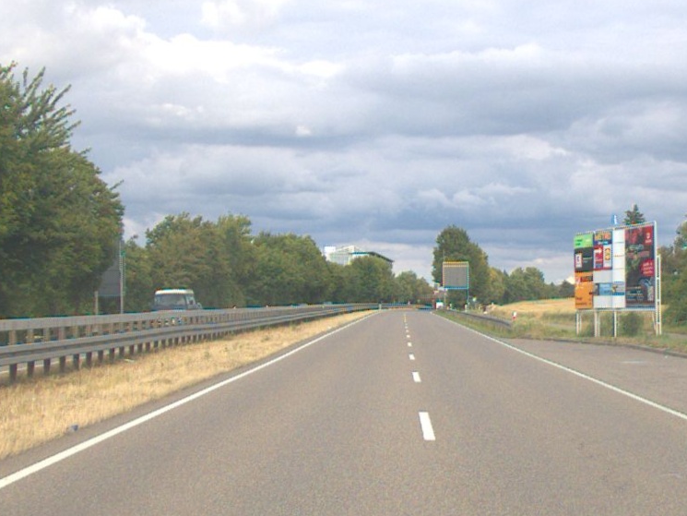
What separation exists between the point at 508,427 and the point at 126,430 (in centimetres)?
452

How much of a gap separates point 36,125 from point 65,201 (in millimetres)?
3569

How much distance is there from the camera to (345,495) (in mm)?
11802

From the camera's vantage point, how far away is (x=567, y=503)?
11.0m

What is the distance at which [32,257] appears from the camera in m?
67.7

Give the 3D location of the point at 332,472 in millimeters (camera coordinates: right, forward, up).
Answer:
(-99, 13214, -1805)

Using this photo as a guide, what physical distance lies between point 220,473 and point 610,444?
185 inches

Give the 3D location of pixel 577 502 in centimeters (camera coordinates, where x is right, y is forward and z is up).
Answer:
(177, 1115, -177)

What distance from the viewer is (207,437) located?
16600 mm

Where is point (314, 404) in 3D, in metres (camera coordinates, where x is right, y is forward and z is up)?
(-0.41, 21.69, -2.03)

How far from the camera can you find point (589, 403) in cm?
2206

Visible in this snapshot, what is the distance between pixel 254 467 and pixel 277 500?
2281 millimetres

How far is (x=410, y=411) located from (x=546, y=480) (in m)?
8.05

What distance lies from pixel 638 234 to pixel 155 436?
123ft

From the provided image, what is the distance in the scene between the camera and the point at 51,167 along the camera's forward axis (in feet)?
230

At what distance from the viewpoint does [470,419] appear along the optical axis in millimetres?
19096

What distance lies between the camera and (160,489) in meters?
12.0

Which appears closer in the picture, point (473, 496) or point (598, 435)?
point (473, 496)

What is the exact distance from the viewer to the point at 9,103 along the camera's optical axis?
61.8 m
